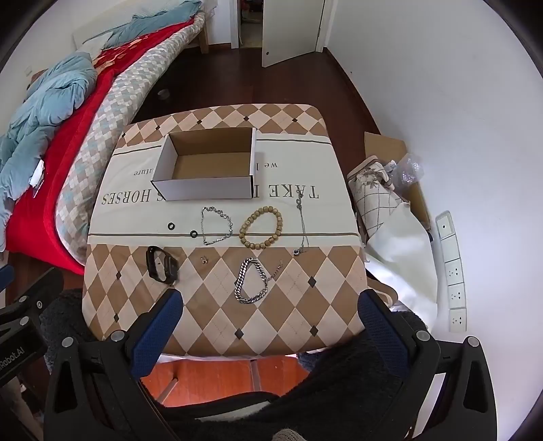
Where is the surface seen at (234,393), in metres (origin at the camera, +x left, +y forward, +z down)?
(0.135, 0.603, 0.611)

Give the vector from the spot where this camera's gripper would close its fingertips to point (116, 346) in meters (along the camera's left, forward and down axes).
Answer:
(0.059, -0.076, 0.007)

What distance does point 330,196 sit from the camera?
1.303 feet

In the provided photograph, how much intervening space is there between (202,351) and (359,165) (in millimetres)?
825

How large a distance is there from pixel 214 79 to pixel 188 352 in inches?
66.02

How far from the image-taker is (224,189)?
352 mm

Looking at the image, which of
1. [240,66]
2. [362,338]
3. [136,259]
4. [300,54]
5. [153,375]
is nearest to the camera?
[362,338]

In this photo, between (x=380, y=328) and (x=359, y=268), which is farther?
(x=359, y=268)

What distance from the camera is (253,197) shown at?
0.39 meters

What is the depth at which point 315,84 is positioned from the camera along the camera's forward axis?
49.79 inches

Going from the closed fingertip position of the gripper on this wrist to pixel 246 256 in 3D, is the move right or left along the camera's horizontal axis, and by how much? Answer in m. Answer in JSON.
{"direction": "left", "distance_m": 0.041}

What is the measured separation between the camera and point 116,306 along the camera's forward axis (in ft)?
0.97

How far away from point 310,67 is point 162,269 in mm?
1885

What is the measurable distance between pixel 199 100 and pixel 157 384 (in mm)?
1585

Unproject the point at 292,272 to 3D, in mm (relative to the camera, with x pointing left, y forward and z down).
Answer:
(-37, 342, 69)

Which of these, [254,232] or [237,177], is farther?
[254,232]

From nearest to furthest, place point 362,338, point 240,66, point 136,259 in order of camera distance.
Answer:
1. point 362,338
2. point 136,259
3. point 240,66

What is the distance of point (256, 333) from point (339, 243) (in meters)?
0.21

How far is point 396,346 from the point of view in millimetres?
60

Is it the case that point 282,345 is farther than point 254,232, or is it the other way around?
point 254,232

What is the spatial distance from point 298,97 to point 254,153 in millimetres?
1149

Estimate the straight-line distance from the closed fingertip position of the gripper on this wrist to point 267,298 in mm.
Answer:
209

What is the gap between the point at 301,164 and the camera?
42.0 centimetres

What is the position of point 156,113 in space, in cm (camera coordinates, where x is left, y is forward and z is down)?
(76.0, 109.4, -78.7)

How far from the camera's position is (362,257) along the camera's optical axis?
0.36 meters

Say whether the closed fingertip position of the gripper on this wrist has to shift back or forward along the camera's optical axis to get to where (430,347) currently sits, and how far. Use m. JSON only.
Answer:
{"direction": "back", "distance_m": 0.079}

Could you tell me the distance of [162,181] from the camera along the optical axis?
1.037ft
